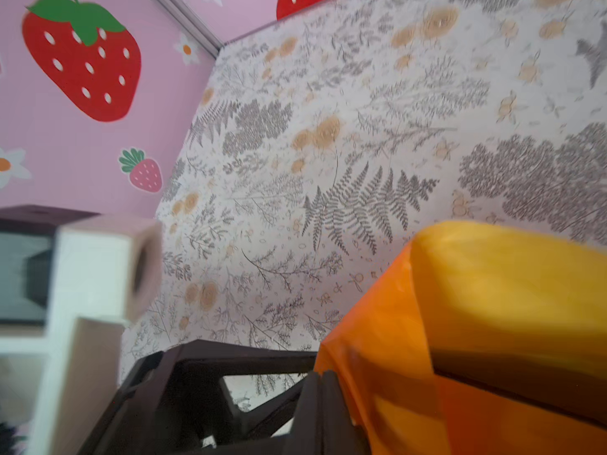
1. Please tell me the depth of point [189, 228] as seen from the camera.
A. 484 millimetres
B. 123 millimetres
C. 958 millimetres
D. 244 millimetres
A. 484 millimetres
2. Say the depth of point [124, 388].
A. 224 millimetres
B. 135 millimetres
B. 135 millimetres
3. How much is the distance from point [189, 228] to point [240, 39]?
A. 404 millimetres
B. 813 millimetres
A. 404 millimetres
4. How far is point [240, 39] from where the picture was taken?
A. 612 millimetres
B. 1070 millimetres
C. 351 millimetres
A. 612 millimetres
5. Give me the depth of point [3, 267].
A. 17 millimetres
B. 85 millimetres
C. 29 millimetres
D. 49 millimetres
B. 85 millimetres
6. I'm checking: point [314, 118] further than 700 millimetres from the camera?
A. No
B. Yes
A. No
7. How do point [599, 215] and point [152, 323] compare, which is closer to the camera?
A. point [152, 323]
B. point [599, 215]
B. point [599, 215]
